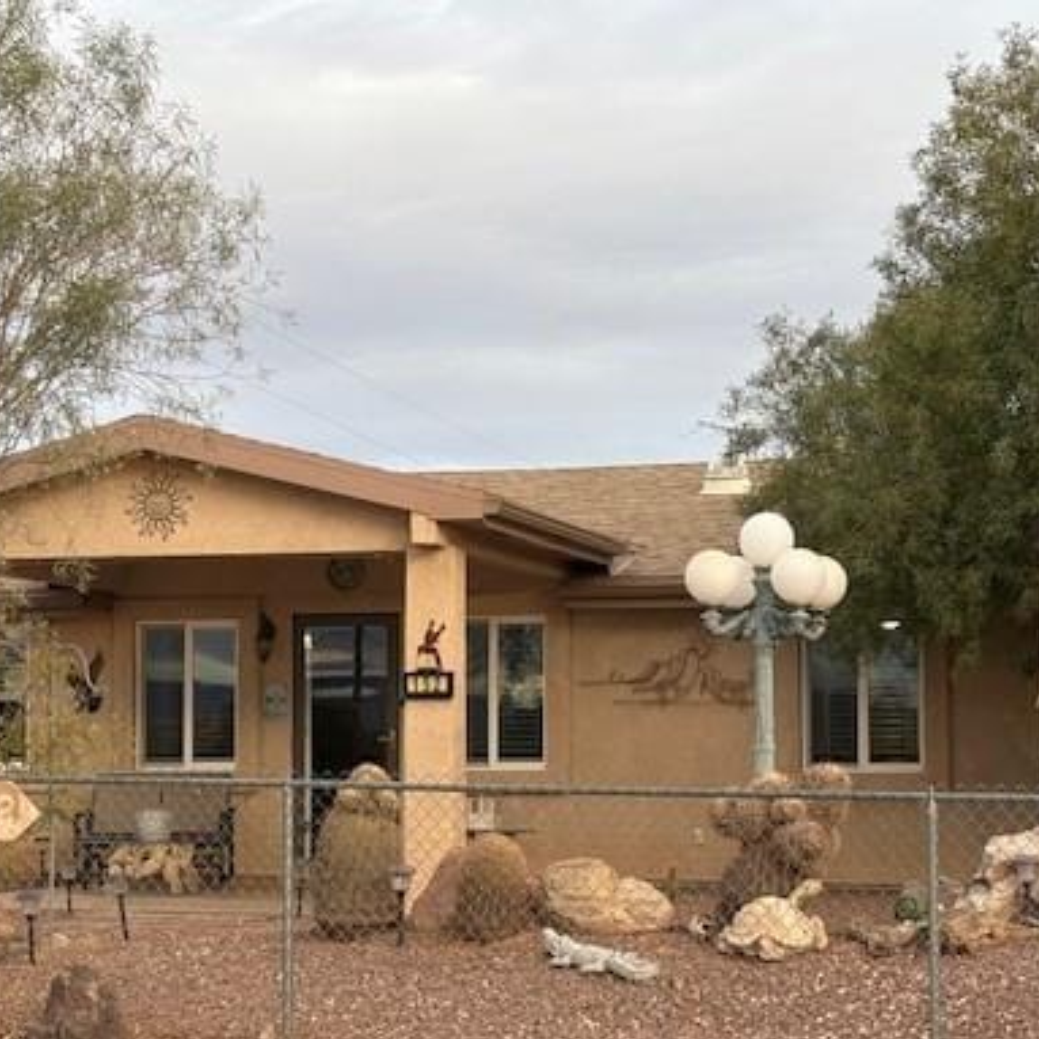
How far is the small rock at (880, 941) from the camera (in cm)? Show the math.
Edges: (847, 936), (924, 932)
Real size ≈ 42.1 cm
Size in the image = sqrt((924 - 847)^2 + (936 - 932)^2) = 77 px
Focal length ≈ 1940 px
Depth = focal length * real size / size in the image = 1940 * 42.1 / 77 = 1060.7 cm
